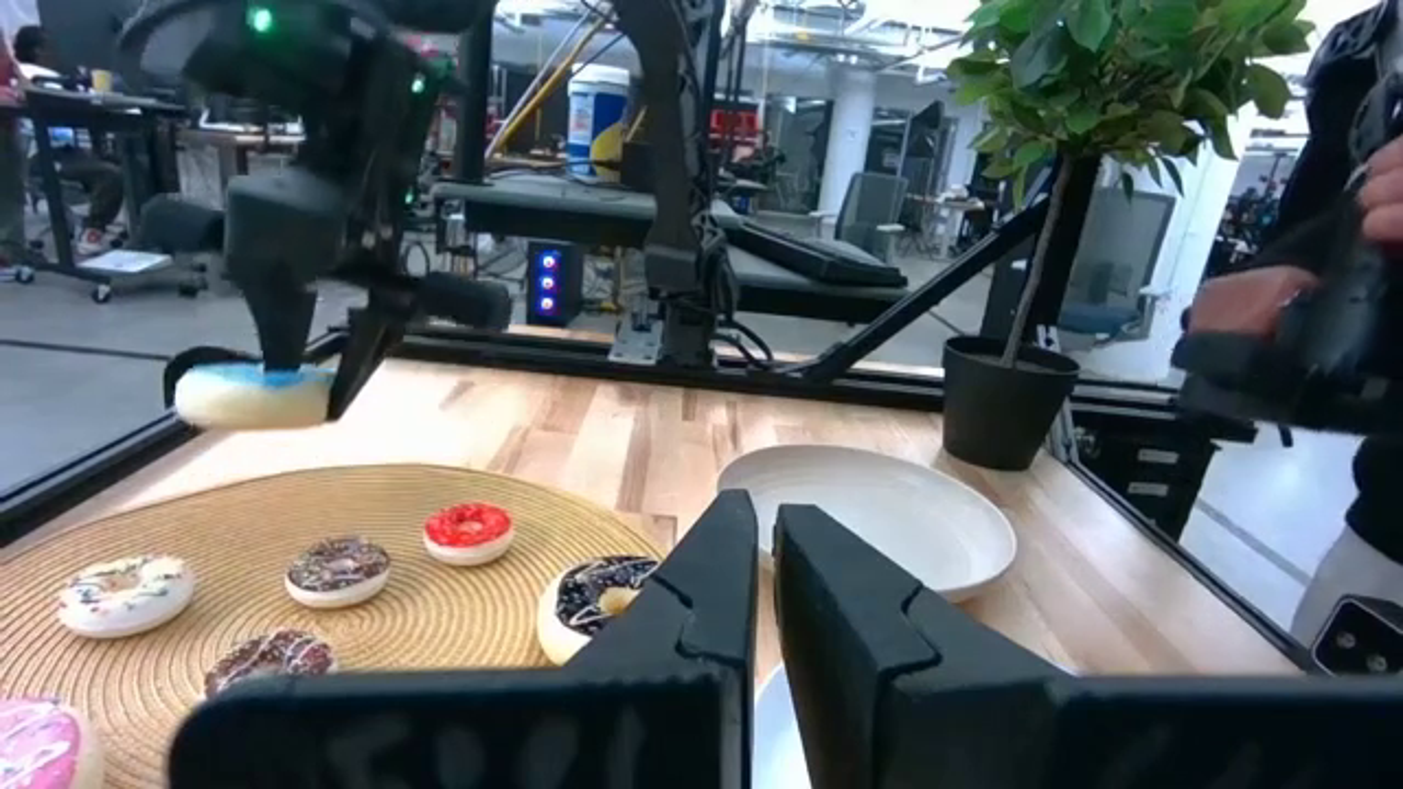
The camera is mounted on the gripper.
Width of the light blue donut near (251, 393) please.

It's about 36 millimeters across.

